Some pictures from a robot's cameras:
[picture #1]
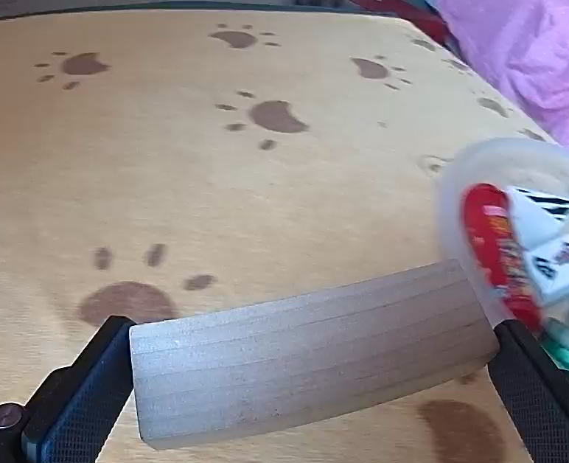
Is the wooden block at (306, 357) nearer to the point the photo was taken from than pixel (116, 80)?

yes

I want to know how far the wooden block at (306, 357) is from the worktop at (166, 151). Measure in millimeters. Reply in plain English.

My estimate is 189 millimetres.

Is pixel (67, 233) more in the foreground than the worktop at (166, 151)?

yes

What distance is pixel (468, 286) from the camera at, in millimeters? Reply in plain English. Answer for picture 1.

114 millimetres, roughly.

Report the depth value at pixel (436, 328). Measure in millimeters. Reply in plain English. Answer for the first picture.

Estimated at 108 millimetres.

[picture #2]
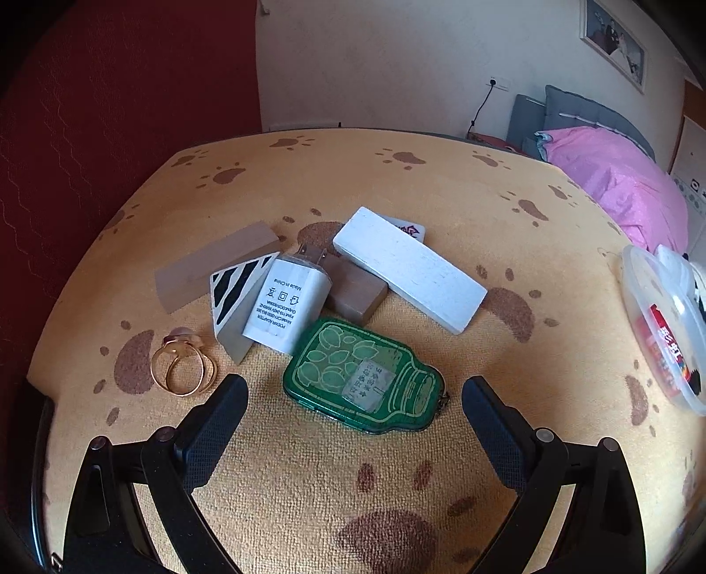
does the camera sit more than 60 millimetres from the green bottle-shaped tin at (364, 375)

yes

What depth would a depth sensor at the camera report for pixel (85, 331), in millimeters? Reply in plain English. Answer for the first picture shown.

Roughly 172 millimetres from the viewpoint.

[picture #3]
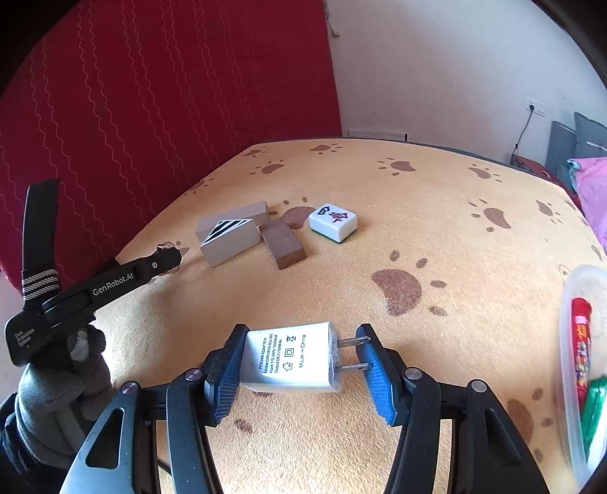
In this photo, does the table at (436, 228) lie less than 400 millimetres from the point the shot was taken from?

yes

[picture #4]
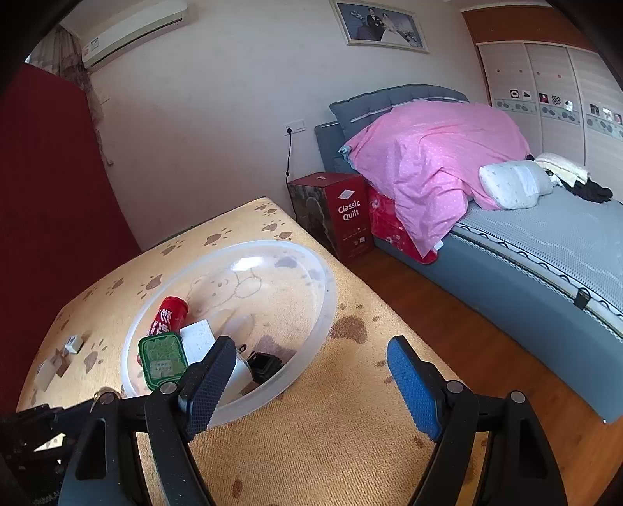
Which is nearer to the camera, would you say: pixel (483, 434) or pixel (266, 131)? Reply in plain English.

Pixel (483, 434) is closer.

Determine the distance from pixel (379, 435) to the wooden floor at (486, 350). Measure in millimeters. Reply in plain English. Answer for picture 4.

The distance is about 954 millimetres.

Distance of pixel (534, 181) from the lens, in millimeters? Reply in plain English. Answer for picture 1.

308 millimetres.

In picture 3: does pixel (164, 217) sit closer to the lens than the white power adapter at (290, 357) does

no

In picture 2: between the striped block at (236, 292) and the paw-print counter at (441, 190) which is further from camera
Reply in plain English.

The paw-print counter is farther.

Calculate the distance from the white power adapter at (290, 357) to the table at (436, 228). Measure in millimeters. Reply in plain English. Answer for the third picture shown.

About 197 millimetres apart.

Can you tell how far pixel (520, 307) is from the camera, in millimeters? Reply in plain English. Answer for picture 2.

It's roughly 161 millimetres from the lens.

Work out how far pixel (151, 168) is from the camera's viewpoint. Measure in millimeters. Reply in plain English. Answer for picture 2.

About 315 millimetres from the camera.

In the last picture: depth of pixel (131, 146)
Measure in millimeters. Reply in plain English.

About 1122 millimetres.

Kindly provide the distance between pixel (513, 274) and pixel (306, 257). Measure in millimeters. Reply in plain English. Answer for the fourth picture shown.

~865 millimetres

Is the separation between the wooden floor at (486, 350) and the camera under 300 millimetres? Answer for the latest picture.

no

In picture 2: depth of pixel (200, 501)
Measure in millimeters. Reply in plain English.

82 millimetres from the camera.

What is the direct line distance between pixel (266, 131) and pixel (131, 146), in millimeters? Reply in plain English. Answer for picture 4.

approx 989 millimetres

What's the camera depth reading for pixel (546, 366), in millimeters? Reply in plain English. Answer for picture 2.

Approximately 133 millimetres.

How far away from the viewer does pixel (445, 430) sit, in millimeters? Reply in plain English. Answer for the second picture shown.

I'd say 112 millimetres.

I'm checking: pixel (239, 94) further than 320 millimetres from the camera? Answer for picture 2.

yes

